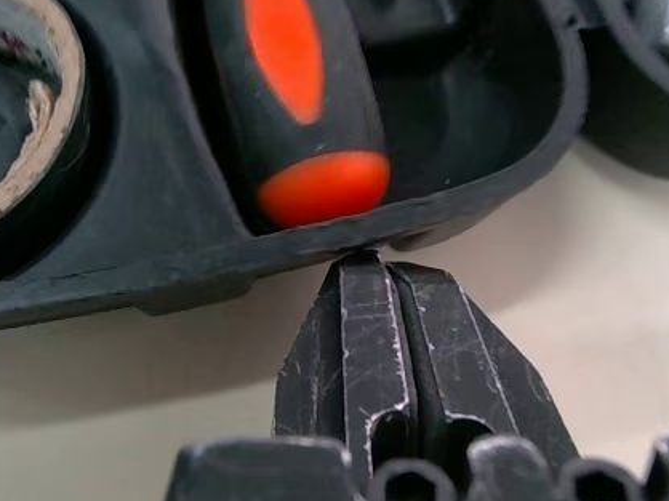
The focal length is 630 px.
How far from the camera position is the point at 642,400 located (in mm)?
112

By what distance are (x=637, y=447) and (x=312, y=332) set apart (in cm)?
6.7

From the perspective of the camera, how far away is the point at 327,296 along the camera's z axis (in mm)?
89

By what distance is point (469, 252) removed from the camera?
11.7 centimetres

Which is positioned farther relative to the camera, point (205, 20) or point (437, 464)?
point (205, 20)

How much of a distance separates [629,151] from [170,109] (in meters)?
0.09

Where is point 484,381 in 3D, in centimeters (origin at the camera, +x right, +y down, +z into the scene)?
(1.6, 1.4, 6.9)

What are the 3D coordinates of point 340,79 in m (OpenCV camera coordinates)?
(0.001, -0.028, 0.104)

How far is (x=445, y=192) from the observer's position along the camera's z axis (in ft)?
0.31

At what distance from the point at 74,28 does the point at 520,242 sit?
8.5 centimetres

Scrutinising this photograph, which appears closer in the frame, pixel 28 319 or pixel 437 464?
pixel 437 464

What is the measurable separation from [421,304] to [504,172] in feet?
0.09

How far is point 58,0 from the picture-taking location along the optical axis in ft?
0.34

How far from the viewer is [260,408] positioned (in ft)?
0.35

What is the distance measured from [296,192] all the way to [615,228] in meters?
0.07

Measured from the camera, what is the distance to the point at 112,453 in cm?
10.1

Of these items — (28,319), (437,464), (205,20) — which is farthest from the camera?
(205,20)

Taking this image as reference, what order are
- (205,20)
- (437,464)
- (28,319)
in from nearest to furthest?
(437,464), (28,319), (205,20)

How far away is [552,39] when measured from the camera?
0.363ft

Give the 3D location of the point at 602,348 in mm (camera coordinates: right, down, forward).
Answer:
(49, 18, 114)

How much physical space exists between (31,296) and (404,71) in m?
0.08

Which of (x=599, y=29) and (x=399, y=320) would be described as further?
(x=599, y=29)

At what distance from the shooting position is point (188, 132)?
0.10 m
